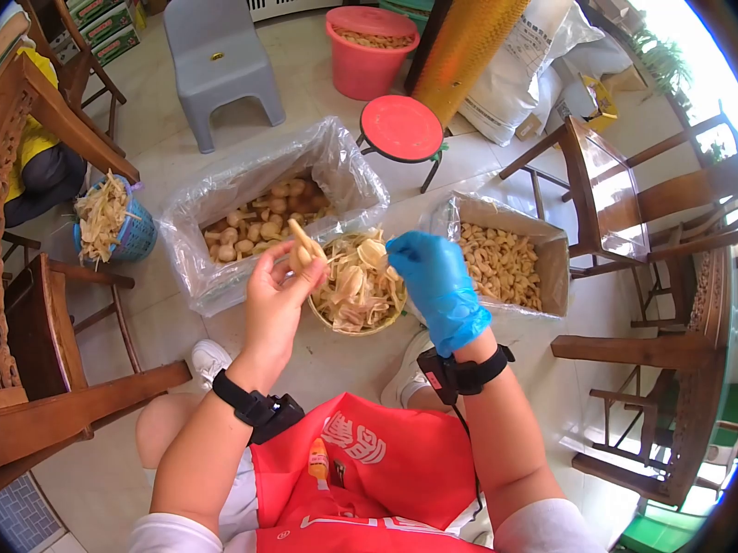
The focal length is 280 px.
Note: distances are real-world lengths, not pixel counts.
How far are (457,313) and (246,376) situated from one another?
212 millimetres

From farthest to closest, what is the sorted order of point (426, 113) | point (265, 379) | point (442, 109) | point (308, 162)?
1. point (442, 109)
2. point (426, 113)
3. point (308, 162)
4. point (265, 379)

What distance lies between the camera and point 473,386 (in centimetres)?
25.7

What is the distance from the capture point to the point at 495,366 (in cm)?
25.0

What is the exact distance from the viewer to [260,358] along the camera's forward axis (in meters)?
0.249

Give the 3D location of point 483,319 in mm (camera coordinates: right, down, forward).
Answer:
(114, 42, 263)

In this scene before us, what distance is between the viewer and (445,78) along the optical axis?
0.620 metres

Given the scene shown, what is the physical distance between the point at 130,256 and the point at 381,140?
0.775 m

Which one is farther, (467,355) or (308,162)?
(308,162)

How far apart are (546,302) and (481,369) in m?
0.548

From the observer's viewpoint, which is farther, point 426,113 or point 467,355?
point 426,113

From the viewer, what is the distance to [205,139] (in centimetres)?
70.1

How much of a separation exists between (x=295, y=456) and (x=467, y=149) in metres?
1.062

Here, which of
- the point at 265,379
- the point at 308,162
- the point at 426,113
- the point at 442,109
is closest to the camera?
the point at 265,379

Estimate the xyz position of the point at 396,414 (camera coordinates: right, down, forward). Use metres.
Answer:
(0.049, 0.223, 0.421)

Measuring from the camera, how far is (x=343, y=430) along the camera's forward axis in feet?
1.600

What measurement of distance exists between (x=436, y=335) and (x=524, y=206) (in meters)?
0.874

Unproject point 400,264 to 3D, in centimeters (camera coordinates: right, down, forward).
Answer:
(3.6, -1.4, 32.2)

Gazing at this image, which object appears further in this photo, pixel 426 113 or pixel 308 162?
pixel 426 113

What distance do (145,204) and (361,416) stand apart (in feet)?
3.092

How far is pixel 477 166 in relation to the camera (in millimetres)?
949

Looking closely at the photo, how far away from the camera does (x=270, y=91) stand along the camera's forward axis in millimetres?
685

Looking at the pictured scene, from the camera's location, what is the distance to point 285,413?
276 millimetres
